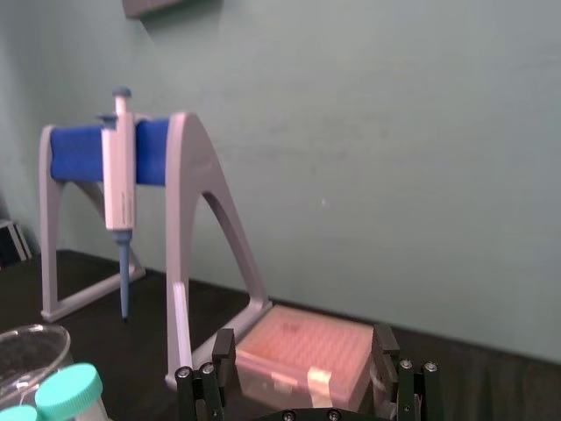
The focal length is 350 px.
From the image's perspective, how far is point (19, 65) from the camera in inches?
43.48

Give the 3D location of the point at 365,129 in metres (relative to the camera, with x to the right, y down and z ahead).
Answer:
(0.150, -0.160, 0.636)

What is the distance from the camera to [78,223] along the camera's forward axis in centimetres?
128.8

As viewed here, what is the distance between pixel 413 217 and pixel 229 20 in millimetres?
536

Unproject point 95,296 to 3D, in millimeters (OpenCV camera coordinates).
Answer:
(-305, 129, 554)

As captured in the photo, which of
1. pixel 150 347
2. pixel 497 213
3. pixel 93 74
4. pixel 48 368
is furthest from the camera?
pixel 93 74

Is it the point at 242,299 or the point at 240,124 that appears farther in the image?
the point at 240,124

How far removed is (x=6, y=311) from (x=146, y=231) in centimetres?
51.7

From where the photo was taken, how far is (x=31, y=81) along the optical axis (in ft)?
3.609

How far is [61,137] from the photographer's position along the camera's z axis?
1.519 ft

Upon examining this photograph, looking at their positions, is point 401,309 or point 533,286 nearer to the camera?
point 533,286

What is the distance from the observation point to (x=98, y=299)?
555mm

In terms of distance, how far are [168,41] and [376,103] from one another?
50.3cm

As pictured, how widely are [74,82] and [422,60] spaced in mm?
956

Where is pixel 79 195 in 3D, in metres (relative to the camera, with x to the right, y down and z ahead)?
(-0.724, -0.074, 1.213)

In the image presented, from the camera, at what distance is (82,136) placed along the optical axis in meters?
0.435

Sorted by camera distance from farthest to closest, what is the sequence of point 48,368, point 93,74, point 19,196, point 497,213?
point 19,196
point 93,74
point 497,213
point 48,368

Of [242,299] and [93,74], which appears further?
[93,74]

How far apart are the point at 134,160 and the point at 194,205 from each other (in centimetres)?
8.7

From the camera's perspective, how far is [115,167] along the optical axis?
0.350 metres

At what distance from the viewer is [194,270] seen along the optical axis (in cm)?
100.8

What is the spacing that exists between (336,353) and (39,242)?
1.618 m

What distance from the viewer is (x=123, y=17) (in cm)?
82.7
